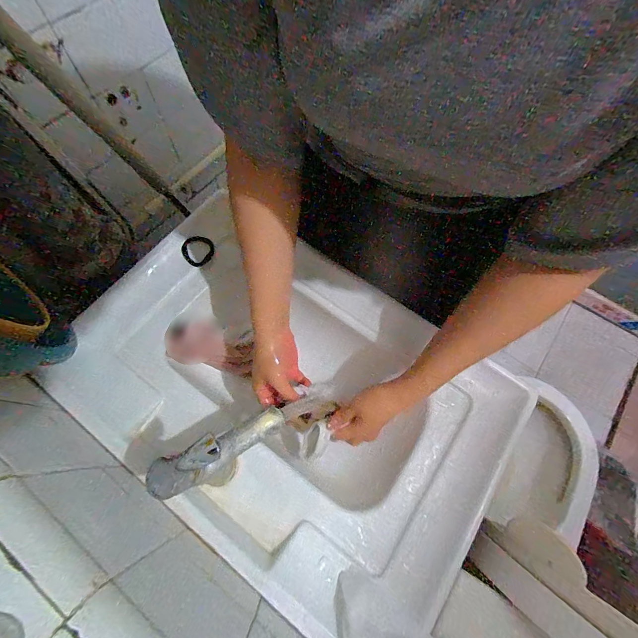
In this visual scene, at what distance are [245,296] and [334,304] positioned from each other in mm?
156

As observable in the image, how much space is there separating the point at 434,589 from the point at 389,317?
1.104 feet

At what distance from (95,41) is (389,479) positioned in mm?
837

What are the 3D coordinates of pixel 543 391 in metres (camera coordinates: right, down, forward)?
(0.298, 0.096, 0.436)

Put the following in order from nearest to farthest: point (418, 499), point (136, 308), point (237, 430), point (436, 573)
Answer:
point (237, 430), point (436, 573), point (418, 499), point (136, 308)

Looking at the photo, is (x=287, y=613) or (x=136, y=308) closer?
(x=287, y=613)

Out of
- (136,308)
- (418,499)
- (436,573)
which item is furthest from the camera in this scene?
(136,308)

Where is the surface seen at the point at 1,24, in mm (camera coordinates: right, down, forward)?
(-395, -367, 409)

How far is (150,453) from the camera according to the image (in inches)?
16.72

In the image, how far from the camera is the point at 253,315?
41.6 cm

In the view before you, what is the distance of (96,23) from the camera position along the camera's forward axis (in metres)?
0.541

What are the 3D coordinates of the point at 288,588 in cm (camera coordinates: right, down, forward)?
(-3.3, 29.8, 36.4)

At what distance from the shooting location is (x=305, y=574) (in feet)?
1.232

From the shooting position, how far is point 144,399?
462mm

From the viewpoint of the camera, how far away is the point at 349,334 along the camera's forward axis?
54.7 cm

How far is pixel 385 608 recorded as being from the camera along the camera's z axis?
36.3cm

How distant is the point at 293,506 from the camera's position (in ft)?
1.372

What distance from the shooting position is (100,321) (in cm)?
47.9

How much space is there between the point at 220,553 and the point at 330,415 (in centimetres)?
20.1

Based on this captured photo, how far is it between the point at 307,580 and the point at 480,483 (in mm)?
238

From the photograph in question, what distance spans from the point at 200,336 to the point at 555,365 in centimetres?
50.2

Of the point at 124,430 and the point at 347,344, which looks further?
the point at 347,344
